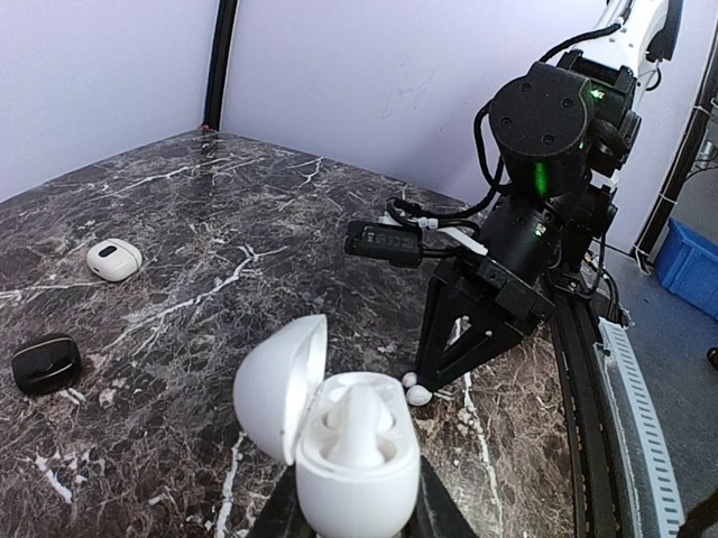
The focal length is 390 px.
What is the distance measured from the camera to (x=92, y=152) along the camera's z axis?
0.540 metres

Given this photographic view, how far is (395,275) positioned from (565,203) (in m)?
0.216

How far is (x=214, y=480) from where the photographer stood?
0.190 m

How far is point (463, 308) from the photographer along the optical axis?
0.807ft

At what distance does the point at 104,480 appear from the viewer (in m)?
0.167

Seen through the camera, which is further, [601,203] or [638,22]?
[601,203]

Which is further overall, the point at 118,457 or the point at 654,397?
the point at 654,397

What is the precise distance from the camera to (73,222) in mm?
371

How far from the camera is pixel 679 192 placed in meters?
0.573

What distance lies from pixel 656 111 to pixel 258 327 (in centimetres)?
80.4

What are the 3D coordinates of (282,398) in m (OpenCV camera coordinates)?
(-0.012, 0.023, 0.067)

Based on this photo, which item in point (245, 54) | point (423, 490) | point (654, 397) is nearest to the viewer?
point (423, 490)

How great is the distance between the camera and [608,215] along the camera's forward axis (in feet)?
1.429

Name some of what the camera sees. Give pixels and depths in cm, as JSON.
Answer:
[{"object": "open case", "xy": [338, 443], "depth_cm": 6.7}]

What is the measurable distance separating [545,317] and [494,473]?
11.3 centimetres

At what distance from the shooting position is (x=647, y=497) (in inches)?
8.24

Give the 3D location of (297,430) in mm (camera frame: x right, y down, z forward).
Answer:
(-10, 30, 69)

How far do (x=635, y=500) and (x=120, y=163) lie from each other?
775 millimetres
